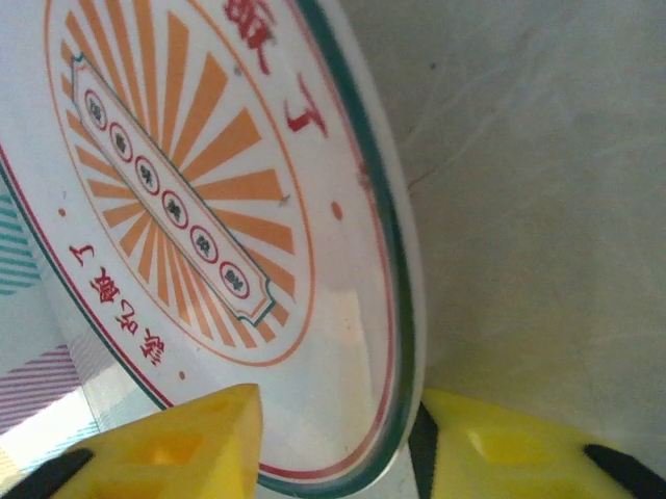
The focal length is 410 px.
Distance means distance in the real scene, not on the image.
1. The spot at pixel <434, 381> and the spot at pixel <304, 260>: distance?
The straight-line distance between the spot at pixel <434, 381> and the spot at pixel <304, 260> is 3.8 cm.
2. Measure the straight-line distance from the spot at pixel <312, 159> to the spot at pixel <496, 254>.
A string stretched from the spot at pixel <312, 159> to the spot at pixel <496, 254> would measure 3.3 cm.
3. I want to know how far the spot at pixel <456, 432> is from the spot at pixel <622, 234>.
The spot at pixel <456, 432> and the spot at pixel <622, 234> are 4.0 cm apart.
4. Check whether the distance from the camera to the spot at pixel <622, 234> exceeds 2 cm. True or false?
True.
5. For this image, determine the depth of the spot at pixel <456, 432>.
From the lens, the spot at pixel <456, 432> is about 6.8 cm away.
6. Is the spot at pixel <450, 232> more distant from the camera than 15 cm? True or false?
False.
